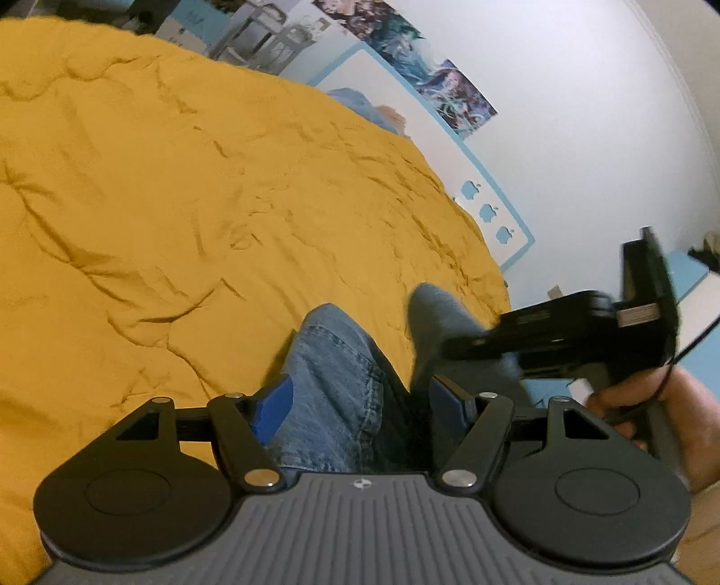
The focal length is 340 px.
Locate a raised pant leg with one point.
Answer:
[432, 311]

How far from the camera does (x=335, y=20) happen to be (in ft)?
4.860

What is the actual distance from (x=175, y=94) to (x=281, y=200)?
274 millimetres

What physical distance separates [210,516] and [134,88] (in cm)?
55.9

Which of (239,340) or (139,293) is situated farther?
(239,340)

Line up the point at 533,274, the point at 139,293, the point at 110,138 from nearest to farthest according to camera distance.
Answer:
1. the point at 139,293
2. the point at 110,138
3. the point at 533,274

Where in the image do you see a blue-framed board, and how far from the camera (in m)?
[408,114], 1.644 m

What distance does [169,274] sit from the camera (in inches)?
10.82

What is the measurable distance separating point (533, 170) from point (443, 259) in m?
1.018

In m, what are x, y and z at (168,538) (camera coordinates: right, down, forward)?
(-0.033, 0.041, 0.040)

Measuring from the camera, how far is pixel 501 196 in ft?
5.724

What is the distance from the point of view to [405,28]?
1449 millimetres

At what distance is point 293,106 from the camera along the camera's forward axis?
0.845 meters

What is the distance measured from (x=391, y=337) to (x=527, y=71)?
186.6 centimetres

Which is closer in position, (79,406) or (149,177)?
(79,406)

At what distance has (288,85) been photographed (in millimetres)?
871

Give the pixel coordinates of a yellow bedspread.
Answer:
(180, 203)

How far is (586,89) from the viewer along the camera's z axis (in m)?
1.372

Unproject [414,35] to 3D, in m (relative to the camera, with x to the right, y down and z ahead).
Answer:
(0.307, -1.519, 1.459)

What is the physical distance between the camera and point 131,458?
57 millimetres
